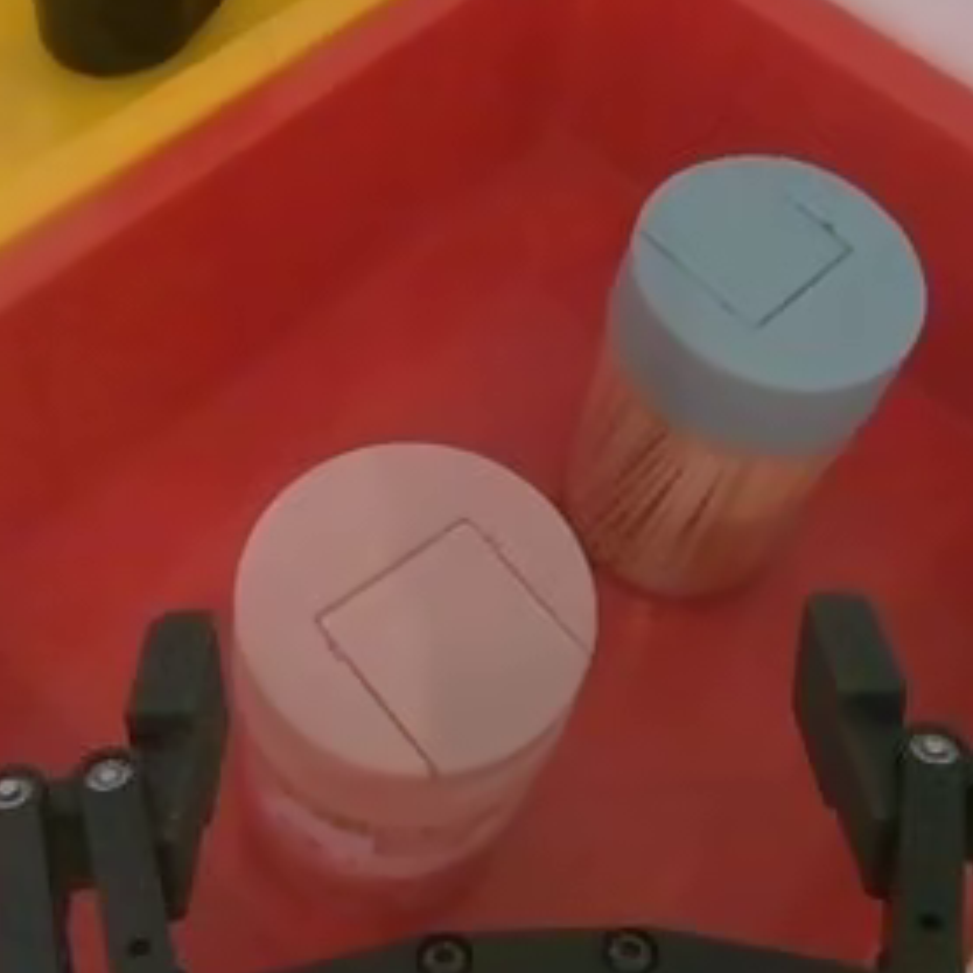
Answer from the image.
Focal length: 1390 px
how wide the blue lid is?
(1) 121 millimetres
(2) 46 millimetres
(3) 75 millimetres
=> (2)
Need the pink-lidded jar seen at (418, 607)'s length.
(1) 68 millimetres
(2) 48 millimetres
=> (1)
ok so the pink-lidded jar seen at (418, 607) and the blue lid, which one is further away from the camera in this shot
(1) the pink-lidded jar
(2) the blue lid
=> (2)
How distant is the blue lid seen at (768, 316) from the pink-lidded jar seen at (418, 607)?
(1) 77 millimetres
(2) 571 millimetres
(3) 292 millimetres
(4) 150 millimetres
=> (1)
